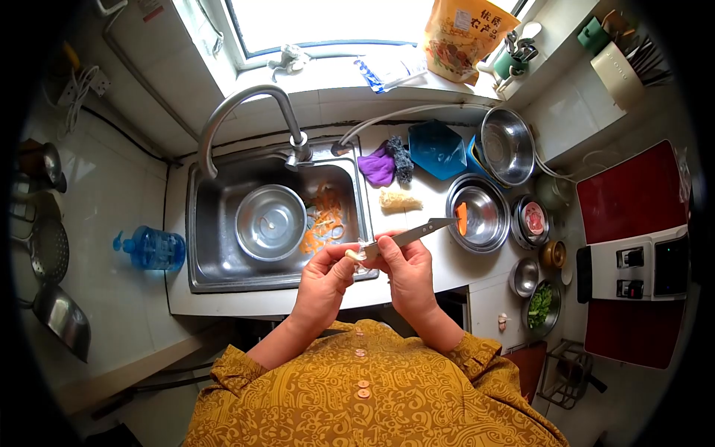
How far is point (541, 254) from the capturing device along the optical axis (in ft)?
2.192

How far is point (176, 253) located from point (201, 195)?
233 millimetres

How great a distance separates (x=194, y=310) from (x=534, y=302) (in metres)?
1.140

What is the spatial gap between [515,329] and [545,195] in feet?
1.714

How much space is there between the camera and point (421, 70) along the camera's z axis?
0.498m

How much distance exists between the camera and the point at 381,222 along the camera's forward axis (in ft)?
2.093

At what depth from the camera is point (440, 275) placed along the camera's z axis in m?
0.650

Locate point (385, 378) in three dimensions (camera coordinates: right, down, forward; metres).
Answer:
(0.031, 0.171, 0.214)

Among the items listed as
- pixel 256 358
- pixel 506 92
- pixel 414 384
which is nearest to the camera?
pixel 414 384

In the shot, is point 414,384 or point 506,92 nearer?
point 414,384

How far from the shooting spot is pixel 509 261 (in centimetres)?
64.9

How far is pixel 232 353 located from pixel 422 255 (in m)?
0.336

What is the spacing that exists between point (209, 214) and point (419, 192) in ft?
2.452

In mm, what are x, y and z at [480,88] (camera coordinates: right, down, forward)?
(390, -440, 556)

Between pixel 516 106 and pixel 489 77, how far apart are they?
0.140 metres

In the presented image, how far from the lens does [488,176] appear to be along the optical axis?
0.619 meters

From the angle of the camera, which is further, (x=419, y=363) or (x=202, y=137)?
(x=202, y=137)

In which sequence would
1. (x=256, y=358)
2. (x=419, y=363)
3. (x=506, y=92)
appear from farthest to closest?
(x=506, y=92), (x=256, y=358), (x=419, y=363)

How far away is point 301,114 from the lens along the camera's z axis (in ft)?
1.957

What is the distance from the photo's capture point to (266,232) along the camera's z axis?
749 mm

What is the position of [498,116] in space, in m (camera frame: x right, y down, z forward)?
(0.479, -0.375, 0.608)

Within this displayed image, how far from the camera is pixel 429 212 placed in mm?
656

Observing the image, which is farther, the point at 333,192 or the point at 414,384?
the point at 333,192
